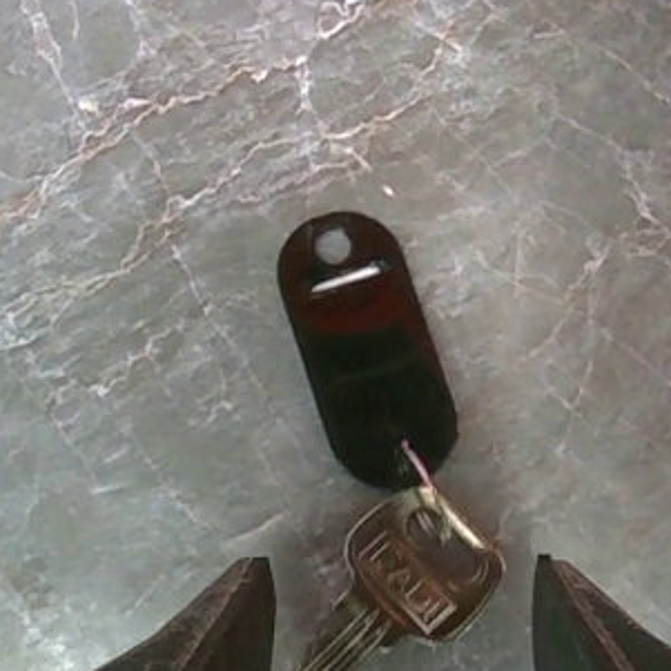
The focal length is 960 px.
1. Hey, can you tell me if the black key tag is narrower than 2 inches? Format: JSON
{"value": true}
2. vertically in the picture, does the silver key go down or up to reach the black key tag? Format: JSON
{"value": "up"}
